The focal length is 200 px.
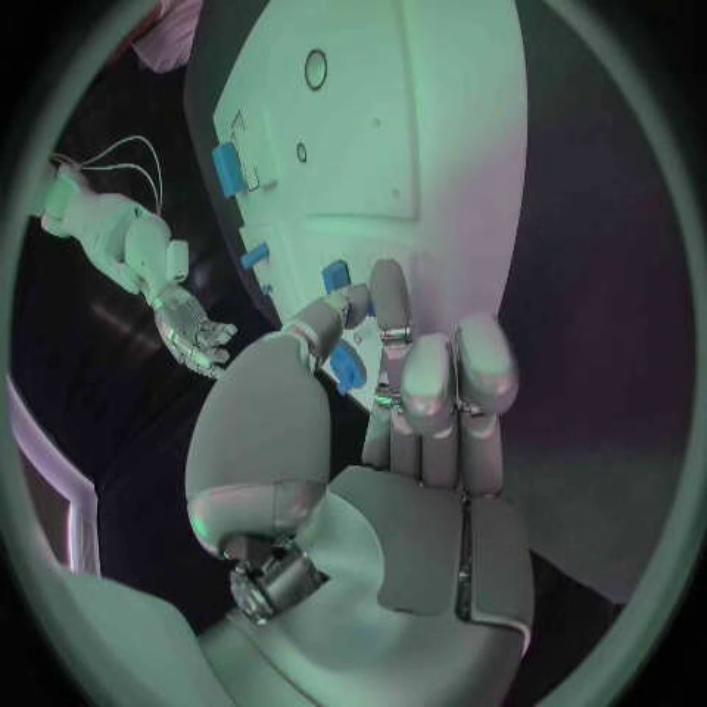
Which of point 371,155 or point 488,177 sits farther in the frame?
point 371,155

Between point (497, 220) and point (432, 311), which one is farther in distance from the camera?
point (432, 311)

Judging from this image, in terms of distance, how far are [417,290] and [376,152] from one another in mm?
69

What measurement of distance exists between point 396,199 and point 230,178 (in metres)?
0.235

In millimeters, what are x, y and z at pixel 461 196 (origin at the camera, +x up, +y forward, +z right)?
(58, 74, 48)

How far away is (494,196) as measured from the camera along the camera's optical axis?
0.208 ft

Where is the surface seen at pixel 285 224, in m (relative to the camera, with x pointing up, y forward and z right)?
(0.113, 0.192, -0.078)

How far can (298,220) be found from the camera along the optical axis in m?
0.171

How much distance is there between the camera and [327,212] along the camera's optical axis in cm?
13.4

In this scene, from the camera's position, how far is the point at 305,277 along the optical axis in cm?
21.6

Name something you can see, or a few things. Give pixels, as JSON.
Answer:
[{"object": "board", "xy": [427, 133]}]

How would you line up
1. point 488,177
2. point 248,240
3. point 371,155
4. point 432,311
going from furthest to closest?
point 248,240
point 432,311
point 371,155
point 488,177

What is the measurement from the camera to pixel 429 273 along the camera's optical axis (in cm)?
10.8

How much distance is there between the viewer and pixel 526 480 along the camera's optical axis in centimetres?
12.2

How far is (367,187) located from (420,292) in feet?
0.195

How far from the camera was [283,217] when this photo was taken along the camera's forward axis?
0.188m

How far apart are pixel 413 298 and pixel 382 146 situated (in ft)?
0.245

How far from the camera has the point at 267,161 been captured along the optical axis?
148mm
